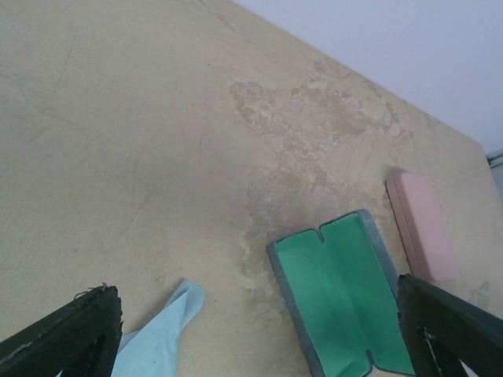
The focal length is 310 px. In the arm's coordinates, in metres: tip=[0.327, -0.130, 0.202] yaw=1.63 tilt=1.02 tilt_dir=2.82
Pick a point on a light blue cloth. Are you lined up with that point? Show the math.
Light blue cloth: pixel (147, 349)
Where the gripper would land if it went straight down: (134, 325)
Offset right in the picture ≈ 0.012 m
Offset up in the picture ≈ -0.018 m
Picture right, in the arm's axes = (cos(yaw), sin(yaw)) = (cos(1.63), sin(1.63)) = (-0.059, 0.998)
Picture up, in the arm's axes = (-sin(yaw), cos(yaw)) = (-0.998, -0.059)
Move = offset right * picture right + offset up * picture up = 0.012 * (-0.059, 0.998) + (-0.018) * (-0.998, -0.059) = (0.017, 0.013) m
Target = tip + move = (0.327, -0.130) + (0.017, 0.013) = (0.344, -0.117) m
Distance to move = sqrt(0.017^2 + 0.013^2) = 0.021 m
Lined up (within 0.02 m)? 0.021 >= 0.02, so no
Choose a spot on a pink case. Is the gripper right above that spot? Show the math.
Pink case: pixel (414, 203)
Where the gripper would land if it went straight down: (134, 325)
Offset right in the picture ≈ 0.360 m
Offset up in the picture ≈ 0.167 m
Picture right, in the arm's axes = (cos(yaw), sin(yaw)) = (cos(1.63), sin(1.63)) = (-0.059, 0.998)
Picture up, in the arm's axes = (-sin(yaw), cos(yaw)) = (-0.998, -0.059)
Move = offset right * picture right + offset up * picture up = 0.360 * (-0.059, 0.998) + 0.167 * (-0.998, -0.059) = (-0.188, 0.349) m
Target = tip + move = (0.327, -0.130) + (-0.188, 0.349) = (0.139, 0.219) m
Distance to move = sqrt((-0.188)^2 + 0.349^2) = 0.396 m
Lined up (within 0.02 m)? 0.396 >= 0.02, so no
